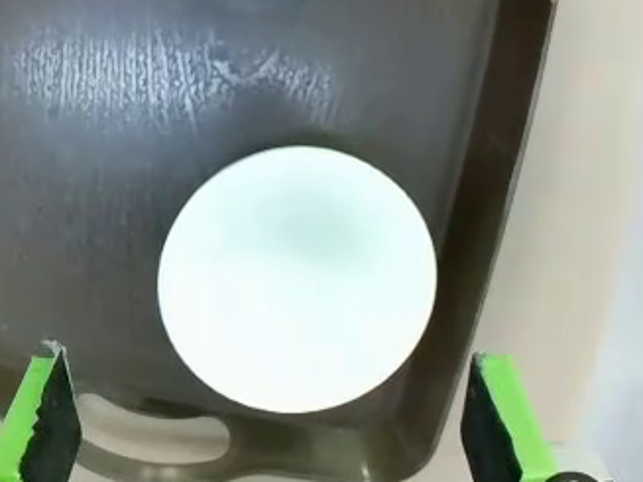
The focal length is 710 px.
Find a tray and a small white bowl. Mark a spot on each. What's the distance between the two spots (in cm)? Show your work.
Tray: at (83, 77), depth ≈ 32.3 cm
Small white bowl: at (297, 260), depth ≈ 28.3 cm
Gap across the image ≈ 12.5 cm
Depth gap = 32.3 - 28.3 = 4.0 cm
Total distance = sqrt(gap across the image^2 + depth gap^2) = sqrt(12.5^2 + 4.0^2) = 13.1 cm
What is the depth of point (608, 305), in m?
0.348
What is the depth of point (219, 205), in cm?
27.8
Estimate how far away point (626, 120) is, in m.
0.331
